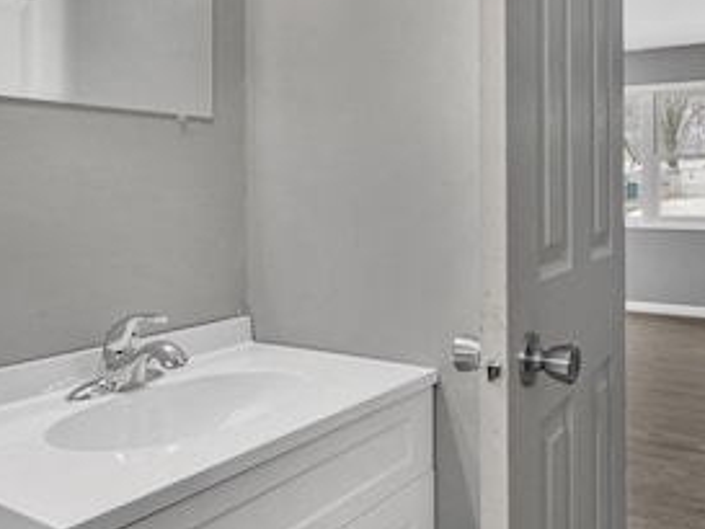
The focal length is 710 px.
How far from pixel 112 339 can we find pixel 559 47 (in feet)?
3.11

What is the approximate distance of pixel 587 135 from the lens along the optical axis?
1.10 metres

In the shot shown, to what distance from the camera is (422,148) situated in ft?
4.71

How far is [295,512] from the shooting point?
1155 mm

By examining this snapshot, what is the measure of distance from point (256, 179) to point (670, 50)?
209 inches

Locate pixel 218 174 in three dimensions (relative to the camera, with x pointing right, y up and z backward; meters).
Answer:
(-0.29, 0.22, -1.70)

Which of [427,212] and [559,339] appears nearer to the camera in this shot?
[559,339]

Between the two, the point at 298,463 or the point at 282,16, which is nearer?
the point at 298,463

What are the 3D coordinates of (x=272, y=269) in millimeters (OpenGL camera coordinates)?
(-170, -2, -1731)

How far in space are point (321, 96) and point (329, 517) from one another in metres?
0.86

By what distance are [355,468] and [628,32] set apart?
497 cm

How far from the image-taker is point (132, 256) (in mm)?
1543

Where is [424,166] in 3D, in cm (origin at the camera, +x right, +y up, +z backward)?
(16, 21, -144)

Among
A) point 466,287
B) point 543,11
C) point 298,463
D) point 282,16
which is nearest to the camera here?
point 543,11

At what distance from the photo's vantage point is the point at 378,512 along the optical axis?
4.36 feet

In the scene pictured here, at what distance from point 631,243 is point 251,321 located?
5220 millimetres

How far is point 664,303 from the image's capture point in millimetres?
6101

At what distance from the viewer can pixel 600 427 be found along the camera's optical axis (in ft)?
4.15

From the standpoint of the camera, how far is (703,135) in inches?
224

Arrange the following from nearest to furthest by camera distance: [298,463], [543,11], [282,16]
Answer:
[543,11]
[298,463]
[282,16]

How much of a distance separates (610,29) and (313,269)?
2.73 ft

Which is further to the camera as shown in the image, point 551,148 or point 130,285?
point 130,285

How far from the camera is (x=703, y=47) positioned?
5.53m
